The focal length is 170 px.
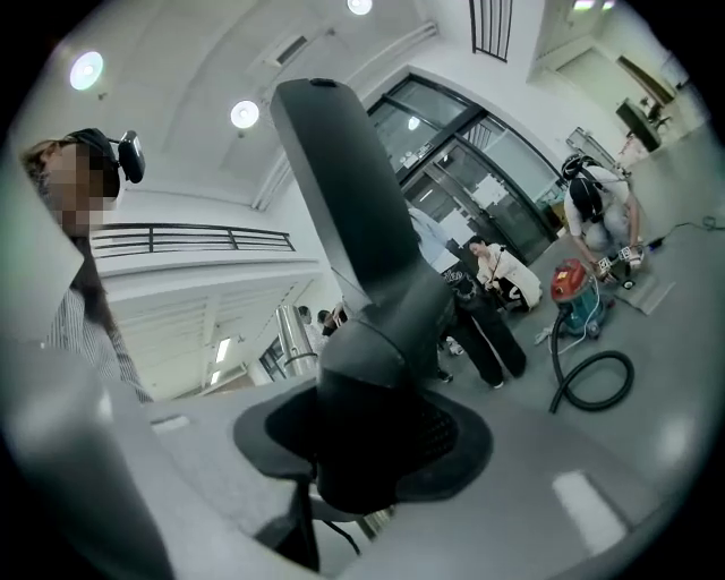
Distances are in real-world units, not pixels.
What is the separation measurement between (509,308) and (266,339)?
5.88 m

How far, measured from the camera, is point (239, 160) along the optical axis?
103.58 inches

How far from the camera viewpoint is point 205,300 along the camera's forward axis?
6.175ft

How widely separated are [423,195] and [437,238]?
2.21m

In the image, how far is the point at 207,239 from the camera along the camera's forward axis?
2.06 m

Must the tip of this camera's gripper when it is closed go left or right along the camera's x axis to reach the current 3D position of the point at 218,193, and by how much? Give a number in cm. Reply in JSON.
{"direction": "left", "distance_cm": 317.0}

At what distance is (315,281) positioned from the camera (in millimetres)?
3542

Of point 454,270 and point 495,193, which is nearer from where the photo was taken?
point 454,270

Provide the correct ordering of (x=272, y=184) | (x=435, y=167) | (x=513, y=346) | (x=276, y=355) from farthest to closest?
(x=276, y=355) > (x=272, y=184) > (x=435, y=167) > (x=513, y=346)

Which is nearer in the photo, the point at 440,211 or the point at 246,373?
the point at 440,211

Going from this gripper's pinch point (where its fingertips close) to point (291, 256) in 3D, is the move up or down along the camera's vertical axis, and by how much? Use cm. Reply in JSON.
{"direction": "up", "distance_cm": 64.4}

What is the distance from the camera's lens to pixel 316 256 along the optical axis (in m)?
3.46

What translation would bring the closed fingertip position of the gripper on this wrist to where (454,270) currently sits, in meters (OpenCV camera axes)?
(0.604, -0.177, 0.928)

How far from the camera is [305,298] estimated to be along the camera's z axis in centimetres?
372.0

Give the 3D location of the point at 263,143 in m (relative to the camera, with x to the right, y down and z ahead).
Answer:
(-2.157, -3.148, 2.685)

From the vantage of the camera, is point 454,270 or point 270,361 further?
point 270,361

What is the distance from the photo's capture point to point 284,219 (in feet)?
12.21

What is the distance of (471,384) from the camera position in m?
1.23

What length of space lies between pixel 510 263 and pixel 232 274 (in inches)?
128.12

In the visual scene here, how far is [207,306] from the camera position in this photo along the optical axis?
1941mm

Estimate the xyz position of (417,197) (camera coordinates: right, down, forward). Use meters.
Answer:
(0.975, -1.655, 2.792)

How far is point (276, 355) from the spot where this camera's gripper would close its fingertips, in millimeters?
6208

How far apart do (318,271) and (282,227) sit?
5.202 feet

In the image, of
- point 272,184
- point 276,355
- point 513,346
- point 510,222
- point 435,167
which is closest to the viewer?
point 513,346

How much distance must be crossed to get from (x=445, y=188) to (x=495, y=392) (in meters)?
3.04

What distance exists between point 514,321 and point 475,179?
2431 millimetres

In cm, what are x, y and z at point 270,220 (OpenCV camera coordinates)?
(-226.7, -167.4, 368.1)
